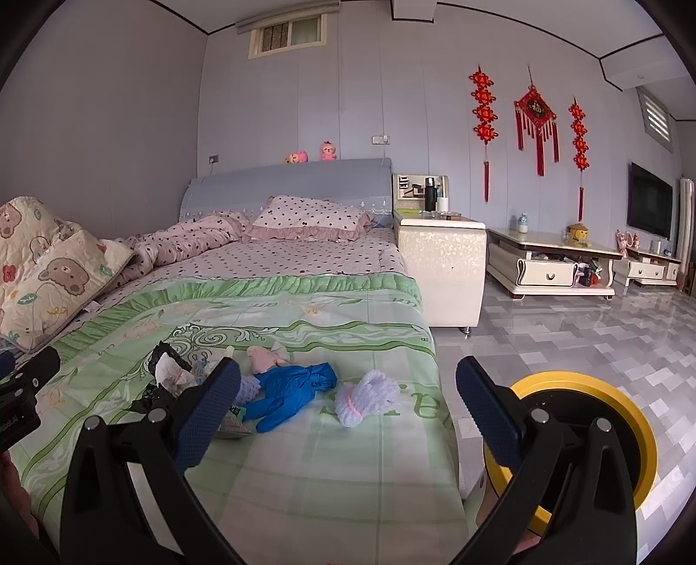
**Question:** Is the surface at (368, 479) nearer than 0.3 meters to the camera or not?
**Answer:** yes

**Question:** How far does the white nightstand at (440, 264) sit from the surface at (199, 121)? Reply in plain English.
**Answer:** About 2.87 meters apart.

**Question:** Guess how far the white nightstand at (440, 264) is from the lens. Reply in plain English.
**Answer:** I'd say 1.26 meters.

**Question:** What's the range from the camera to the grey tiled floor at (566, 339)? Reply in plain English.
**Answer:** Around 1.17 meters.

**Question:** which one is more distant the blue glove at (292, 389) or the surface at (186, 100)
Reply in plain English.
**Answer:** The surface at (186, 100), it's more distant.

**Question:** need distance the grey tiled floor at (566, 339) to the blue glove at (292, 389)
Reply in plain English.
**Answer:** The distance is about 1.62 meters.

